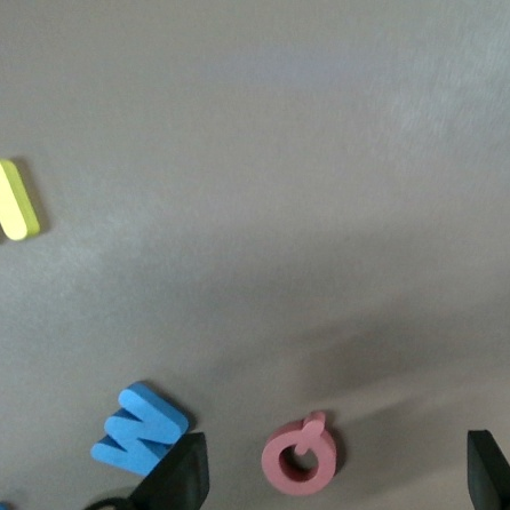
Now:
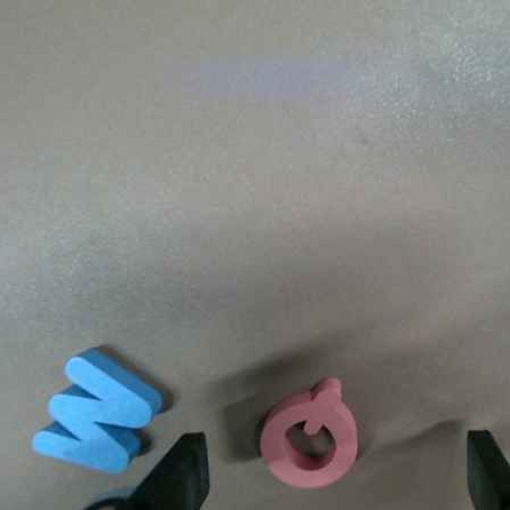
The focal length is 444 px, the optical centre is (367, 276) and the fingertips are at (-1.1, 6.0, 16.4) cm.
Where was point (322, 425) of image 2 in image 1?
[309, 448]
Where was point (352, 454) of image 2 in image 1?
[331, 471]
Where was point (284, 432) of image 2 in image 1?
[279, 453]
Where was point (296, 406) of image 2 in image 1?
[289, 433]
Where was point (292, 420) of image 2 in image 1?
[285, 443]
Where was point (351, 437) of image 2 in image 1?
[331, 459]
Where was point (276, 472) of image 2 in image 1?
[273, 483]
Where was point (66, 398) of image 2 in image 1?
[118, 419]
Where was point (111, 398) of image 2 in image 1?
[151, 421]
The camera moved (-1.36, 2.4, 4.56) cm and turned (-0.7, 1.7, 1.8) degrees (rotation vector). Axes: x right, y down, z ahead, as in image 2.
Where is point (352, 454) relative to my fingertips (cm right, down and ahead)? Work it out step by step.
In image 1: (331, 471)
Lens distortion: small
Without the rotation = (331, 471) rotated by (0.7, -1.7, -1.8) degrees = (324, 466)
Disparity in x = 324 − 352 = -28 px
Pixels from centre = 324 − 367 = -43 px
Depth = (focal length × move right − pixels from centre × move ahead) ÷ disparity = (444 × (-1.36) − (-43) × 4.56) ÷ (-28) = (-603.84 − (-196.08)) ÷ (-28) = -407.76 ÷ (-28) = 14.6 cm
Right of the camera = (x − centre x) × depth ÷ focal length = (352 − 367) × 14.6 ÷ 444 = -0.5 cm
Down from the camera = (y − centre y) × depth ÷ focal length = (454 − 276) × 14.6 ÷ 444 = 5.9 cm
Offset = (right, down, depth) − fingertips = (-0.5, 5.9, 14.6) − (-1.1, 6.0, 16.4) = (0.6, -0.1, -1.8) cm
Between the fingers? yes
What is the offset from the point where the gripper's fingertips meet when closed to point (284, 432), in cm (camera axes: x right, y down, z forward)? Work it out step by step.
In image 1: (279, 453)
Lens distortion: small
Without the rotation = (279, 453) rotated by (0.7, -1.7, -1.8) degrees = (271, 451)
Disparity in y = 451 − 432 = 19 px
Pixels from centre = 451 − 276 = 175 px
Depth = (focal length × move down − pixels from centre × move ahead) ÷ disparity = (444 × 2.4 − 175 × 4.56) ÷ 19 = (1065.6 − 798) ÷ 19 = 267.6 ÷ 19 = 14.1 cm
Right of the camera = (x − centre x) × depth ÷ focal length = (284 − 367) × 14.1 ÷ 444 = -2.6 cm
Down from the camera = (y − centre y) × depth ÷ focal length = (432 − 276) × 14.1 ÷ 444 = 5.0 cm
Offset = (right, down, depth) − fingertips = (-2.6, 5.0, 14.1) − (-1.1, 6.0, 16.4) = (-1.5, -1.0, -2.3) cm
Between the fingers? maybe
